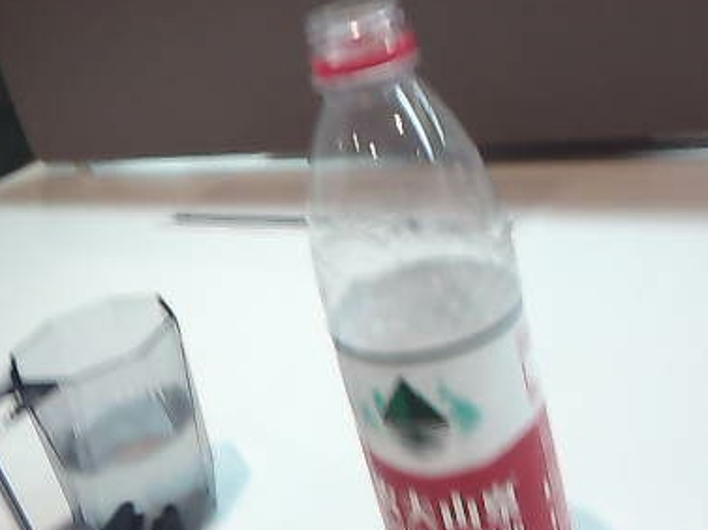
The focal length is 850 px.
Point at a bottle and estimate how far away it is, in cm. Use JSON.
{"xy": [440, 344], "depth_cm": 24.9}
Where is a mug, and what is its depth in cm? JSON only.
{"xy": [111, 423], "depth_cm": 37.0}
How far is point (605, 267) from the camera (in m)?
0.536
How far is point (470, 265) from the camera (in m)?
0.247
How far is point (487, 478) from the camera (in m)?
0.262
